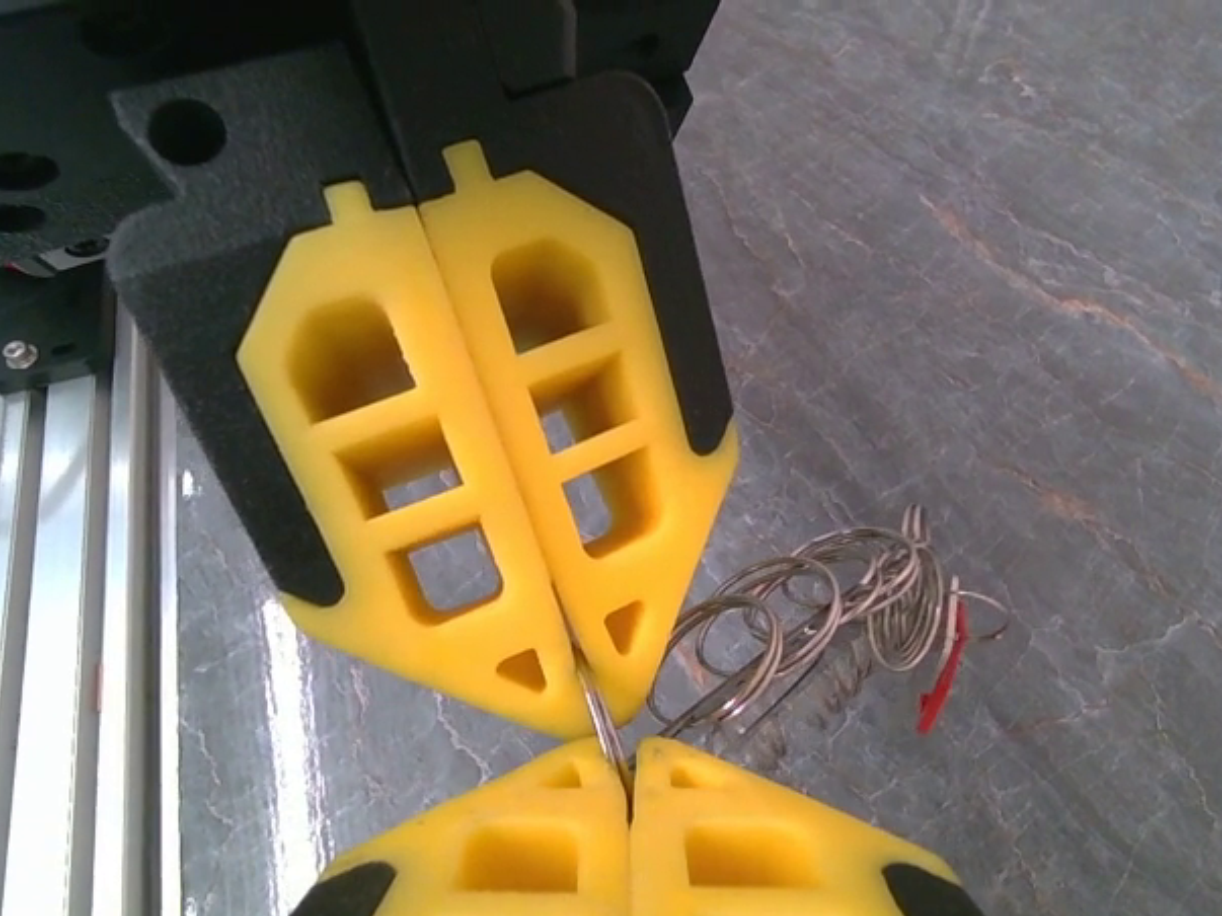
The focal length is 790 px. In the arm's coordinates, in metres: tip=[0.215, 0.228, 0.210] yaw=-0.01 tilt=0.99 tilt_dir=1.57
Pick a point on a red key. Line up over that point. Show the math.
Red key: pixel (943, 683)
Going straight down, the gripper lands at: (649, 887)
Offset right in the image ≈ 0.108 m
Offset up in the image ≈ 0.065 m
Image right, in the arm's axes = (cos(yaw), sin(yaw)) = (cos(-0.01), sin(-0.01)) = (1.000, -0.010)
Image up, in the arm's axes = (-sin(yaw), cos(yaw)) = (0.010, 1.000)
Move = offset right × image right + offset up × image up = 0.108 × (1.000, -0.010) + 0.065 × (0.010, 1.000) = (0.109, 0.064) m
New position = tip + move = (0.215, 0.228) + (0.109, 0.064) = (0.324, 0.292) m
Distance to move = √(0.109² + 0.064²) = 0.126 m
Already lined up (within 0.02 m)? 0.126 ≥ 0.02, so no
